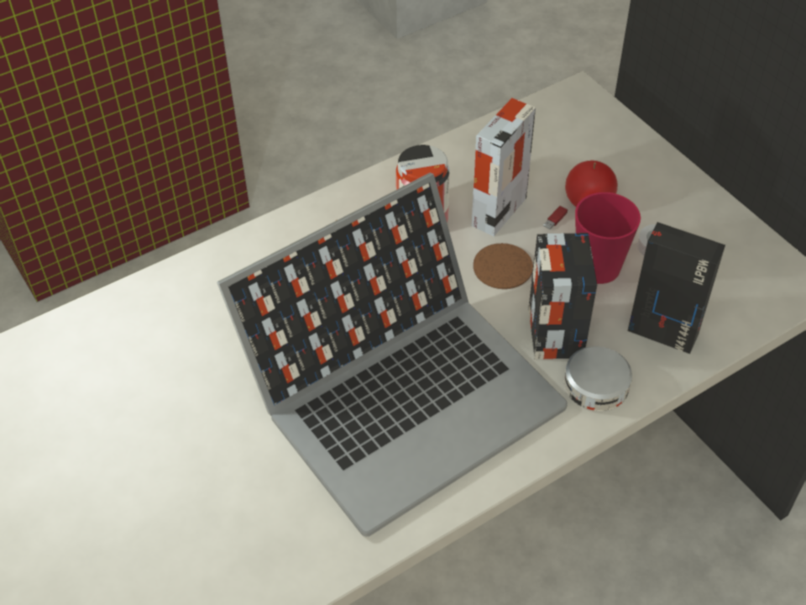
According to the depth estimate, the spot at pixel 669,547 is 7 feet from the camera.
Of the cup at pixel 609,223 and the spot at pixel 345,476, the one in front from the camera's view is the spot at pixel 345,476.
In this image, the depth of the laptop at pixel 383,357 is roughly 5 feet.
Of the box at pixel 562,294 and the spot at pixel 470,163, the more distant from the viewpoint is the spot at pixel 470,163.
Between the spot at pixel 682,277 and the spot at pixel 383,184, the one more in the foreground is the spot at pixel 682,277.
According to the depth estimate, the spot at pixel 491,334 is 5 feet from the camera.
